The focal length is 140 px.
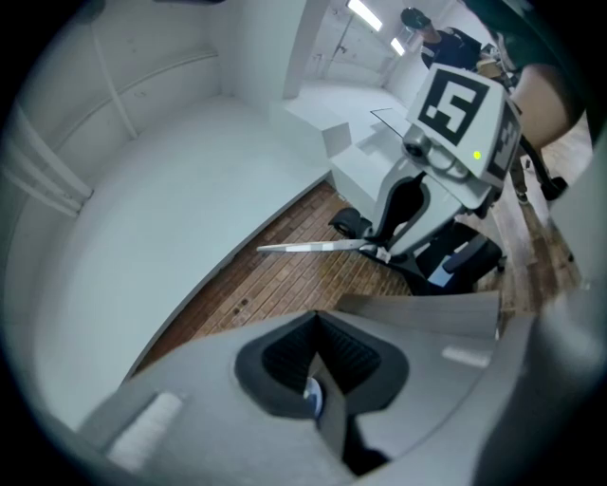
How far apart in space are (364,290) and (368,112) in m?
2.487

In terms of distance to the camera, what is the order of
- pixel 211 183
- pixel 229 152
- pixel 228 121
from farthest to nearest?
pixel 228 121, pixel 229 152, pixel 211 183

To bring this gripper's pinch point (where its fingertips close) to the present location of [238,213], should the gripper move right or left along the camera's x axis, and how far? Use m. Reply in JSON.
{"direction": "left", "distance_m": 0.404}

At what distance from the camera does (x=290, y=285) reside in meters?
0.836

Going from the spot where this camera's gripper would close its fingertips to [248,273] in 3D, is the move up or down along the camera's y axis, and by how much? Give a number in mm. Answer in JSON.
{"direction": "down", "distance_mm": 142}

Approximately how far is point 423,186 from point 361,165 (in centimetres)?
113.5

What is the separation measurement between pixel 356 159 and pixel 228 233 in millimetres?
1097

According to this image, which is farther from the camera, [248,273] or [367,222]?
[367,222]

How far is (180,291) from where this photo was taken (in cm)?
54.2

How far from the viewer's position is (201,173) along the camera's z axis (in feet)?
2.447

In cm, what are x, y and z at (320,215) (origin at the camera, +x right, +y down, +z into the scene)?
(7.9, -18.0, 103.5)

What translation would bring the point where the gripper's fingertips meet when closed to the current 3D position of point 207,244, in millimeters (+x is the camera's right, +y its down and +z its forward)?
(-537, -33, 539)

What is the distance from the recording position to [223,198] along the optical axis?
741 millimetres

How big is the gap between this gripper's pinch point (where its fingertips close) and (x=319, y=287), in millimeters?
808

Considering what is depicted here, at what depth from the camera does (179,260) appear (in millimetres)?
582

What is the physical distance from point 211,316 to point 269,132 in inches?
54.87

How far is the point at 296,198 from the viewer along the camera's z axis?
36.01 inches

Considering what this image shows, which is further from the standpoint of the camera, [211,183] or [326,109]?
[326,109]

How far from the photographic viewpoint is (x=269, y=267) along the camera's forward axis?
2.738 feet

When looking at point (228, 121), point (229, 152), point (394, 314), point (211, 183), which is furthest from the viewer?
point (228, 121)

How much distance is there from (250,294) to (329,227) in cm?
68.8

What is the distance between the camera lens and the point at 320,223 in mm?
1017

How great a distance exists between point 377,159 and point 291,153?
3.459 ft

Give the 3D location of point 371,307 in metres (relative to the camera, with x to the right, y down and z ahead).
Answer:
(0.278, 0.299, 0.578)

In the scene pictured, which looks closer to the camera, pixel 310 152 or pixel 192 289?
pixel 192 289

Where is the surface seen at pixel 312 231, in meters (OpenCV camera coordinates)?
(0.022, -0.065, 0.983)

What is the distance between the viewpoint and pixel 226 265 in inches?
30.07
